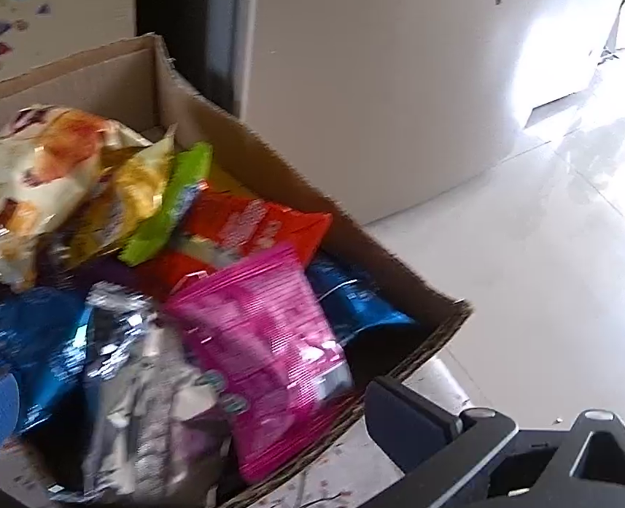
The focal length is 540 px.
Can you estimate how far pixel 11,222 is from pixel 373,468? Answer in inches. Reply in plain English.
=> A string stretched from pixel 373,468 to pixel 11,222 would measure 8.8 in.
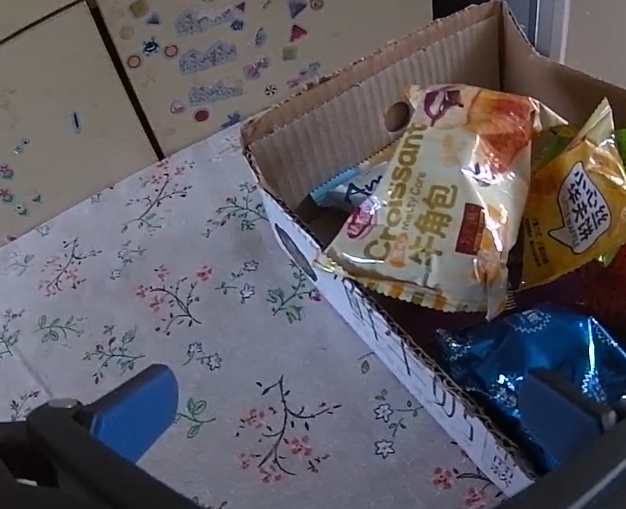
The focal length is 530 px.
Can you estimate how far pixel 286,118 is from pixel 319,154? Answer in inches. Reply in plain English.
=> A string stretched from pixel 319,154 to pixel 286,118 would measure 1.2 in.
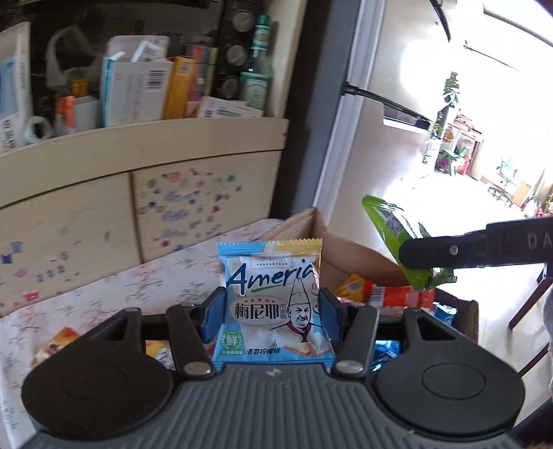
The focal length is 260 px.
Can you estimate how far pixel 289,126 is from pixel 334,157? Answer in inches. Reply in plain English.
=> A string stretched from pixel 334,157 to pixel 289,126 would measure 5.1 in.
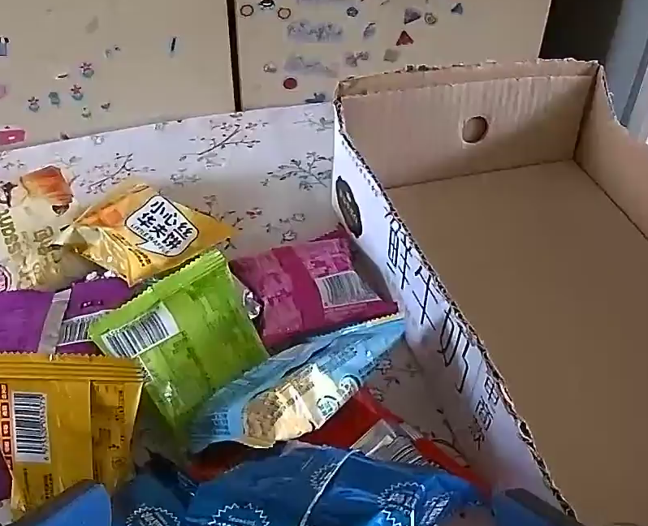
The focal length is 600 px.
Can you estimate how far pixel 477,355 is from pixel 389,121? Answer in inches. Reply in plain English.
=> A string stretched from pixel 389,121 to pixel 477,355 would measure 6.8 in.
